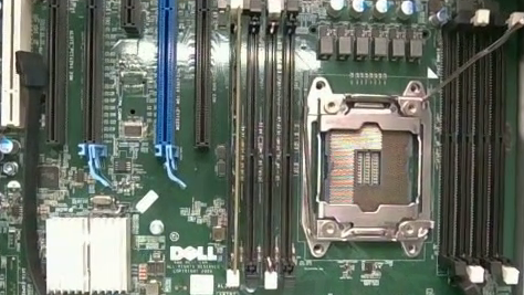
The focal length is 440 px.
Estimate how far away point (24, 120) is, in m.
0.235
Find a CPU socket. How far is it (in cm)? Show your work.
Position in the image: (367, 143)
Edge pixels: (367, 94), (367, 241)
Size in pixels = 241 - 94 = 147 px
Real size: about 8.4 cm
Depth = focal length * real size / size in pixels = 440 * 8.4 / 147 = 25.1 cm
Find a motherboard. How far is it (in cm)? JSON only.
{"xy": [251, 141], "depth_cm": 24.7}
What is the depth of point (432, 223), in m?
0.250
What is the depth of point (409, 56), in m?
0.250
